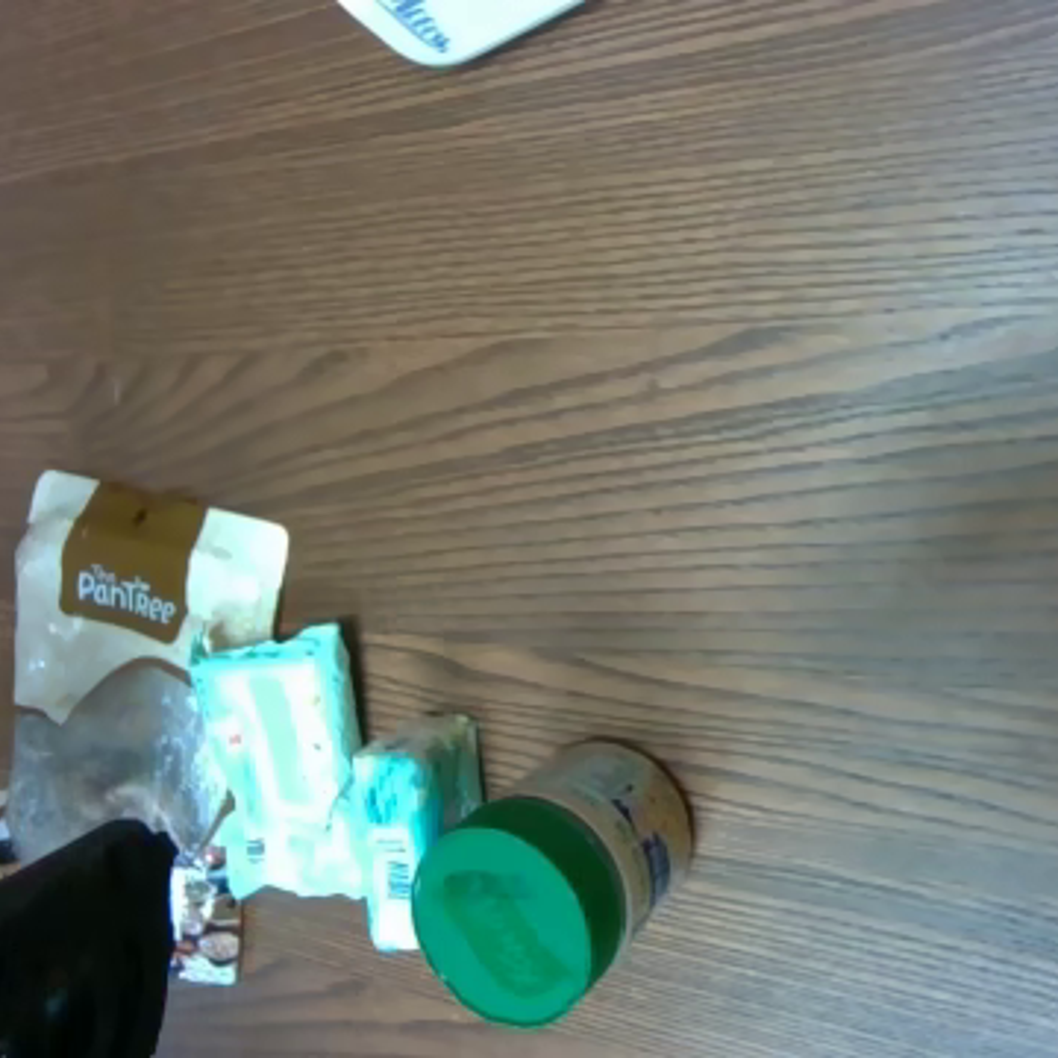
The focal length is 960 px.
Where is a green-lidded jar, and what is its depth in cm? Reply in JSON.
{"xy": [545, 880], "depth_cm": 28.5}
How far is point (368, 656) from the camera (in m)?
0.406
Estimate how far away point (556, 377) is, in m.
0.355
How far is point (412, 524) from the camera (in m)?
0.388
